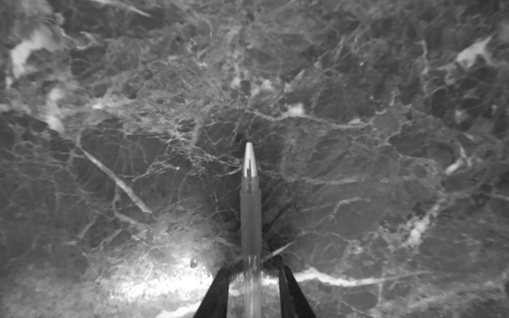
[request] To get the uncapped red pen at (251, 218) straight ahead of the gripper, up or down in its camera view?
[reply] up
